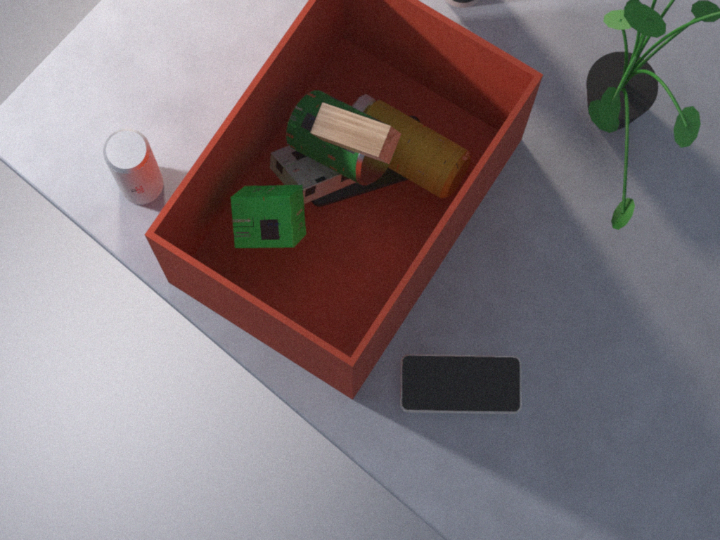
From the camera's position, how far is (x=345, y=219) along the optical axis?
1855 mm

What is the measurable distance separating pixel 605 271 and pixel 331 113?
0.396 meters

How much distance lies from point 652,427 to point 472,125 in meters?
0.421

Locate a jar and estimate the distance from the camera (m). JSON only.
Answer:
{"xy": [420, 150], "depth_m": 1.780}

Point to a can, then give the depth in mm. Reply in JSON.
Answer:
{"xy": [133, 166], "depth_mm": 1733}

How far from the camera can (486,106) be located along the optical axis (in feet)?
6.016

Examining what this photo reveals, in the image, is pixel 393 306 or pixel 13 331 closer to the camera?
pixel 393 306

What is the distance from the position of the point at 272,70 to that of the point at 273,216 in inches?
6.43

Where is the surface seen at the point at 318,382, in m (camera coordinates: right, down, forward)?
(-0.049, 0.131, 1.811)

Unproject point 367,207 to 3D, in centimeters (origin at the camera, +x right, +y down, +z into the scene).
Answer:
(0.9, -7.6, 185.9)

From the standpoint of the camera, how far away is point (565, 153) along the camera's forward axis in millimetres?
1879

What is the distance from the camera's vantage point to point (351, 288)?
1.835m

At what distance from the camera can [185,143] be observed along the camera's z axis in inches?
74.03

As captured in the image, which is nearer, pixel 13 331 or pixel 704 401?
pixel 704 401

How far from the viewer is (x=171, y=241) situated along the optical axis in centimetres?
171.2

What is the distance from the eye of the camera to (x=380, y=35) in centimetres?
183.1

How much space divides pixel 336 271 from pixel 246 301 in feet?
0.776

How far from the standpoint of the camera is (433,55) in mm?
1789

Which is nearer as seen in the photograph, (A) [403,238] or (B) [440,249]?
(B) [440,249]
